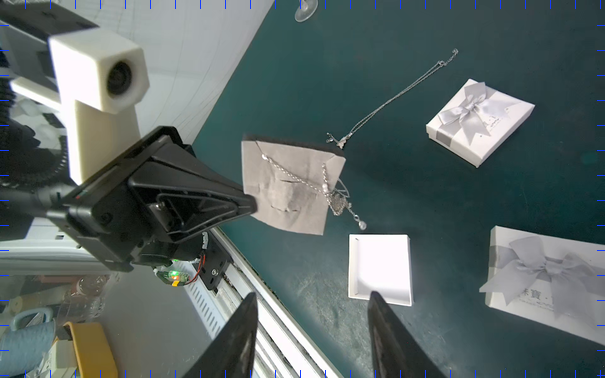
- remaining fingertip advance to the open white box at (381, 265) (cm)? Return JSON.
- {"answer_cm": 14.1}
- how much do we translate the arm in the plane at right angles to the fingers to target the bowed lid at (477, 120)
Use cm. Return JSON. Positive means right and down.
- {"right_cm": 19.6, "down_cm": -4.0}
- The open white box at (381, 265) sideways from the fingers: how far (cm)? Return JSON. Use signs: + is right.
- {"right_cm": 9.3}
